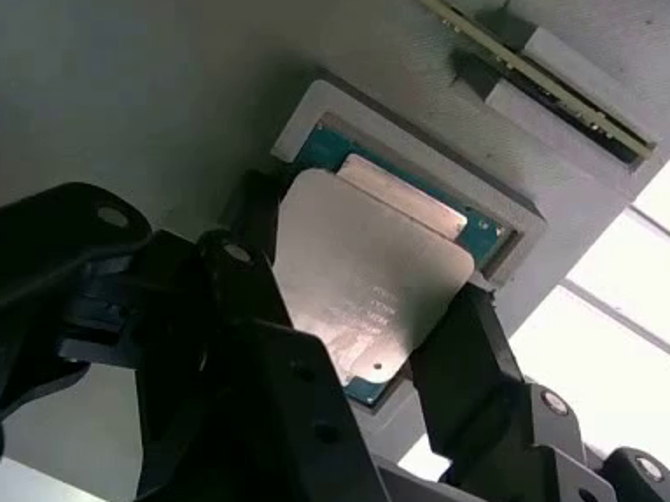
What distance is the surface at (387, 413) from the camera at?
It's about 17.0 cm away.
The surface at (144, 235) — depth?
Roughly 10.7 cm.
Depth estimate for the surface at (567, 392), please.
The surface at (567, 392) sits about 18.6 cm away.
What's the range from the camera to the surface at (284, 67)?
14.4 cm or so.
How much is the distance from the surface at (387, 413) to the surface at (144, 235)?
Close to 8.7 cm.
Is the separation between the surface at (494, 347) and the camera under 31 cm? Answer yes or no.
Yes
